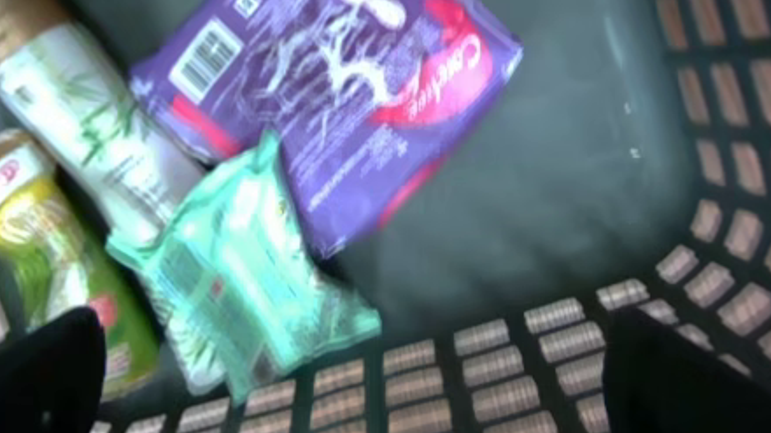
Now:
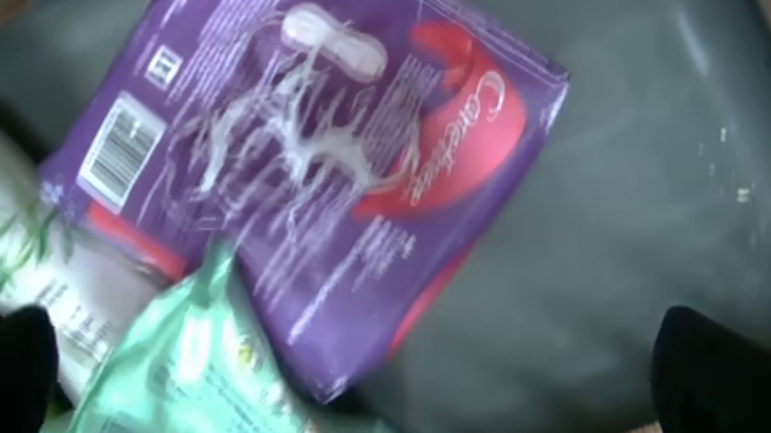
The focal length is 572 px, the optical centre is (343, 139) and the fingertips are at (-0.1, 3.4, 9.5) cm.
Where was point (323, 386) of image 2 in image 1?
[327, 244]
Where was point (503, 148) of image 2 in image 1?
[475, 88]
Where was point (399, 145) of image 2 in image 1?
[407, 74]
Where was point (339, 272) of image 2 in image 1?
[352, 161]
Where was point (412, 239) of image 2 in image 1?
[405, 143]
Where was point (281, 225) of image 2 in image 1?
[318, 122]
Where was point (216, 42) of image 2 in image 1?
out of view
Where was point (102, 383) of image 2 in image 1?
[182, 214]
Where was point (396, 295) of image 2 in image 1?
[389, 182]
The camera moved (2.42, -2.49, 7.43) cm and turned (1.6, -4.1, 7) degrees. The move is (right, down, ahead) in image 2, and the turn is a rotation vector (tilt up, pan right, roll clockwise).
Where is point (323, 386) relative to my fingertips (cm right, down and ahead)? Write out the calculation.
In image 1: (327, 244)
Lens distortion: small
Without the rotation = (327, 244) rotated by (-1.6, 4.1, -7) degrees = (382, 259)
Disparity in y = 259 − 386 = -127 px
Pixels from centre = 259 − 139 = 120 px
Depth = (focal length × move down − pixels from centre × move ahead) / disparity = (572 × (-2.49) − 120 × 7.43) / (-127) = (-1424.28 − 891.6) / (-127) = -2315.88 / (-127) = 18.2 cm
Right of the camera = (x − centre x) × depth / focal length = (323 − 343) × 18.2 / 572 = -0.6 cm
Down from the camera = (y − centre y) × depth / focal length = (386 − 139) × 18.2 / 572 = 7.9 cm
Offset = (right, down, depth) − fingertips = (-0.6, 7.9, 18.2) − (-0.1, 3.4, 9.5) = (-0.5, 4.5, 8.7) cm
Would the fingertips close on that exact spot? no
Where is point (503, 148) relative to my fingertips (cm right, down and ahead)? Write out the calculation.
In image 1: (475, 88)
Lens distortion: small
Without the rotation = (475, 88) rotated by (-1.6, 4.1, -7) degrees = (512, 85)
Disparity in y = 85 − 148 = -63 px
Pixels from centre = 85 − 139 = -54 px
Depth = (focal length × move down − pixels from centre × move ahead) / disparity = (572 × (-2.49) − (-54) × 7.43) / (-63) = (-1424.28 − (-401.22)) / (-63) = -1023.06 / (-63) = 16.2 cm
Right of the camera = (x − centre x) × depth / focal length = (503 − 343) × 16.2 / 572 = 4.5 cm
Down from the camera = (y − centre y) × depth / focal length = (148 − 139) × 16.2 / 572 = 0.3 cm
Offset = (right, down, depth) − fingertips = (4.5, 0.3, 16.2) − (-0.1, 3.4, 9.5) = (4.6, -3.1, 6.7) cm
Would the fingertips close on that exact spot? no
